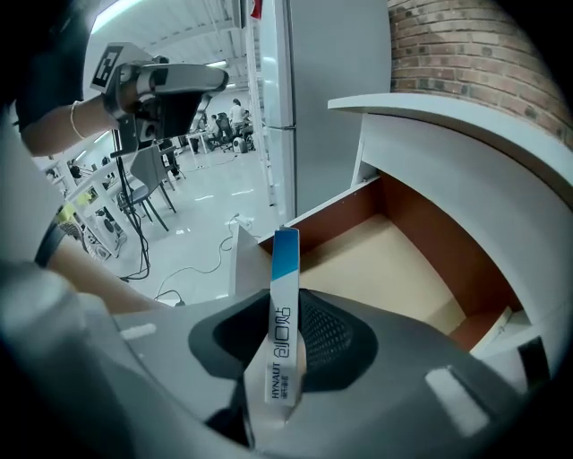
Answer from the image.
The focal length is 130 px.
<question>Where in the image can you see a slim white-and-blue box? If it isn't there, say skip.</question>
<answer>(x=282, y=332)</answer>
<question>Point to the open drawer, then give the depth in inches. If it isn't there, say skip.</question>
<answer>(x=384, y=259), 8.5 inches</answer>
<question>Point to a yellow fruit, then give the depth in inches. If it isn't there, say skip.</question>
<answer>skip</answer>
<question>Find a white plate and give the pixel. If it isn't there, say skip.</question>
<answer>skip</answer>
